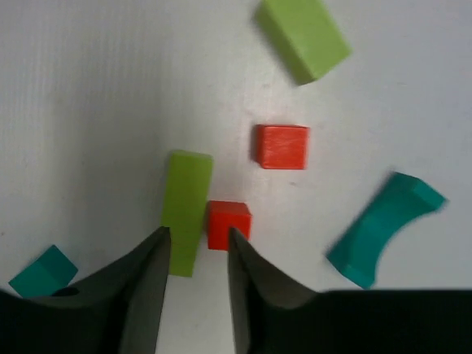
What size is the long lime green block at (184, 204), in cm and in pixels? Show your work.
True span ≈ 7.5 cm
Edge pixels: (175, 274), (192, 152)
Apparent span = sqrt((192 - 175)^2 + (274 - 152)^2) = 123 px
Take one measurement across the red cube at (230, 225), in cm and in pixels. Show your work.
True span ≈ 2.5 cm
Edge pixels: (208, 225), (250, 226)
Apparent span = sqrt((250 - 208)^2 + (226 - 225)^2) = 42 px
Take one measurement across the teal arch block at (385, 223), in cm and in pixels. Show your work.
True span ≈ 7.3 cm
Edge pixels: (342, 273), (423, 182)
Apparent span = sqrt((423 - 342)^2 + (273 - 182)^2) = 122 px
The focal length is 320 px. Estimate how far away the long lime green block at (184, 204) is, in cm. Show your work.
Distance = focal length * true span / apparent span = 320 * 7.5 / 123 = 19.5 cm
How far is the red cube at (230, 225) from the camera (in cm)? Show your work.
Distance = focal length * true span / apparent span = 320 * 2.5 / 42 = 19.0 cm
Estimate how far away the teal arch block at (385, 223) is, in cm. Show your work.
Distance = focal length * true span / apparent span = 320 * 7.3 / 122 = 19.1 cm
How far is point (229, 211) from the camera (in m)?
0.193
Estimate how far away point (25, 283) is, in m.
0.196
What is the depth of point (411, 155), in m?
0.208
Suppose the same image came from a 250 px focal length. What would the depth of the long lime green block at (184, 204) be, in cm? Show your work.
Distance = focal length * true span / apparent span = 250 * 7.5 / 123 = 15.2 cm
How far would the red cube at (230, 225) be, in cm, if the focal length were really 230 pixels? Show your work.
Distance = focal length * true span / apparent span = 230 * 2.5 / 42 = 13.7 cm
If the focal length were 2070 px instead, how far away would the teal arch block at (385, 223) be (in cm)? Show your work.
Distance = focal length * true span / apparent span = 2070 * 7.3 / 122 = 123.9 cm
